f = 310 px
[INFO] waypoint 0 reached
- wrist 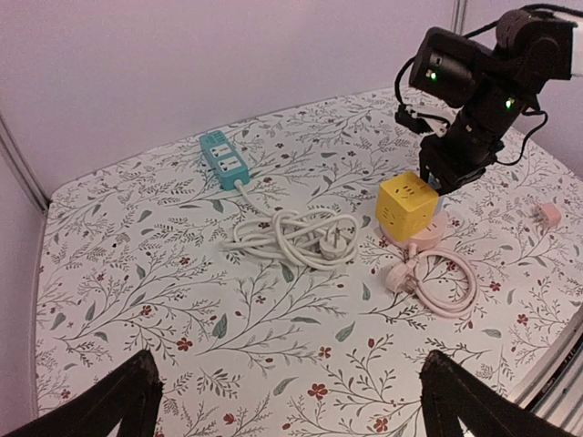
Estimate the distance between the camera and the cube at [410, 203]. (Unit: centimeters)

35.7cm.

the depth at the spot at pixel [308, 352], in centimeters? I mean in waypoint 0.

32.3cm.

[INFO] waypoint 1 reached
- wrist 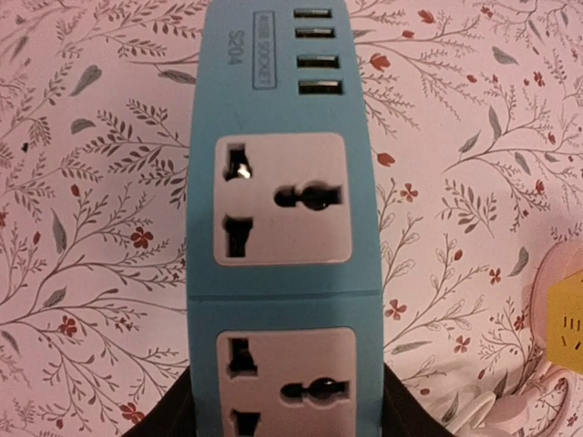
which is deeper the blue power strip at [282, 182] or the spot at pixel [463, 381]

The spot at pixel [463, 381].

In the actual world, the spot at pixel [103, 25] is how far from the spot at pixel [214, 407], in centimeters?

27.7cm.

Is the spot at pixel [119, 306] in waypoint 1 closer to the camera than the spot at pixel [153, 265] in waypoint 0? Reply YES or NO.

YES.

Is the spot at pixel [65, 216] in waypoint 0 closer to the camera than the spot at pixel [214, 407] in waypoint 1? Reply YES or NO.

NO.

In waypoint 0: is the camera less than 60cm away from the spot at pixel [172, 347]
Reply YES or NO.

YES.

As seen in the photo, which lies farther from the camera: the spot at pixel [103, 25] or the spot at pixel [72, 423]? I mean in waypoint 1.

The spot at pixel [103, 25].

